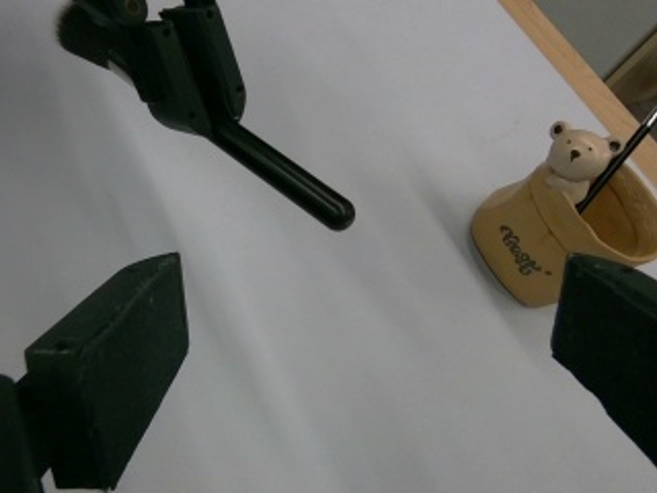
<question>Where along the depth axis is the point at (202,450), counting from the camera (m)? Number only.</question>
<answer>0.201</answer>
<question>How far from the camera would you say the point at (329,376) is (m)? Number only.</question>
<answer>0.233</answer>
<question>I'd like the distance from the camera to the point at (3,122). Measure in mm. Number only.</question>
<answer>247</answer>
